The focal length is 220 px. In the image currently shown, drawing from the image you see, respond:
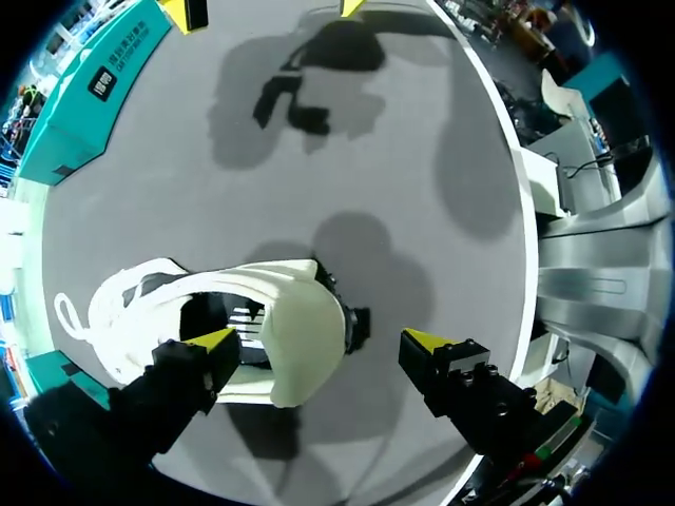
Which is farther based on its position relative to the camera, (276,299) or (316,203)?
(316,203)

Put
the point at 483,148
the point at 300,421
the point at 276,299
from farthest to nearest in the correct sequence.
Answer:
the point at 483,148 → the point at 300,421 → the point at 276,299

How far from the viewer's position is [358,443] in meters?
0.19

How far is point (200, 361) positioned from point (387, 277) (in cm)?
16.8

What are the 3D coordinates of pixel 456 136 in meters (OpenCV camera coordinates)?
(0.150, -0.137, 0.208)

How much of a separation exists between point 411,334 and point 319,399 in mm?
157

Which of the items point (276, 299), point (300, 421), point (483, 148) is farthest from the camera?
point (483, 148)

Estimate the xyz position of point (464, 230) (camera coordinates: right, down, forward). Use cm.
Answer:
(14.2, -2.3, 20.4)

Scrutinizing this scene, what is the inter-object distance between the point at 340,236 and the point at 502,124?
0.30 metres

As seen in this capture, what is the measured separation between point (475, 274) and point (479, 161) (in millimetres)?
135

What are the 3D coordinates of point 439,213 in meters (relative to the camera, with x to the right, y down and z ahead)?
(0.110, -0.039, 0.203)

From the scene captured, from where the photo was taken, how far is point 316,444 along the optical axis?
0.19 metres

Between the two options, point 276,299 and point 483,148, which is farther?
point 483,148

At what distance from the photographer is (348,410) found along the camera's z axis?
7.57 inches

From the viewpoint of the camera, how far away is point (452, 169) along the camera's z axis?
206 millimetres

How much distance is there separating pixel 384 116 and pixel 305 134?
8.8cm

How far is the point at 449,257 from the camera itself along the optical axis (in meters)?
0.20

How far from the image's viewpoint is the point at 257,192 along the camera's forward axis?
196mm

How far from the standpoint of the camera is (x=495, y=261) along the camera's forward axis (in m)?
0.20

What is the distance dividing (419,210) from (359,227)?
0.207 feet

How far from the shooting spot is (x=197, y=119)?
0.20m

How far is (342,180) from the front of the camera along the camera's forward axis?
0.656 feet

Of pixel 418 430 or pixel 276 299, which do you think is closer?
pixel 276 299
